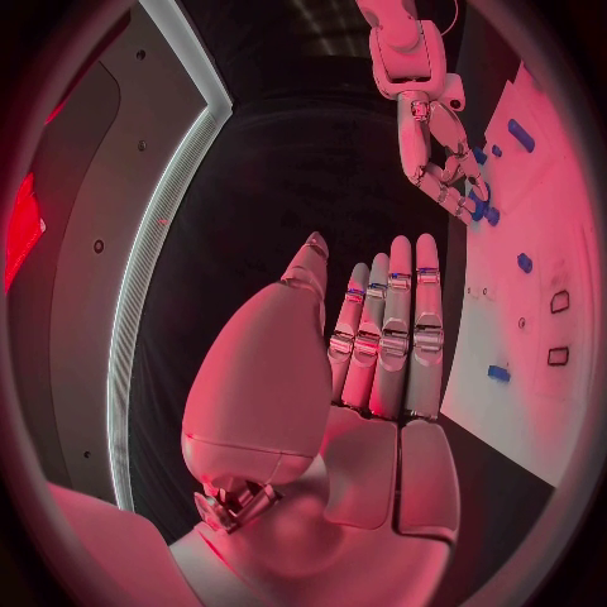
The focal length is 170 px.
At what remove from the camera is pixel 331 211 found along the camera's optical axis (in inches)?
25.35

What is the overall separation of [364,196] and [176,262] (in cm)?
107.1

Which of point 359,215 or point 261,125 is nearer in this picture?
point 359,215

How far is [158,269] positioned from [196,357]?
2.254ft

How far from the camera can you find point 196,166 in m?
1.028

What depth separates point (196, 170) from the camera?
3.413 ft

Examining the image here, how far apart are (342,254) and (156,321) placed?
111.4 cm

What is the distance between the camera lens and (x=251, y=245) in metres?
0.717

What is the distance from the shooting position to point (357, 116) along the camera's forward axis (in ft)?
2.339

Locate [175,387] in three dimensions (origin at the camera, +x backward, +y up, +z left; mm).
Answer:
(-683, -345, 674)

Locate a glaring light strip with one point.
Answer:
(127, 329)

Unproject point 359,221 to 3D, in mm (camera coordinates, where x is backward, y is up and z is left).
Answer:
(-606, 250, -203)

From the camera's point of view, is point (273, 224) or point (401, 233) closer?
point (401, 233)

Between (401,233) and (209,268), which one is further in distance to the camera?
(209,268)

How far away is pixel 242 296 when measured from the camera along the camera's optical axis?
2.232 feet

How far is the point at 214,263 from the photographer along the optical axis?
757mm

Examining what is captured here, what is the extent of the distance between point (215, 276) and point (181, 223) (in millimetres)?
575

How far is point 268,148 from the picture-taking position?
32.78 inches
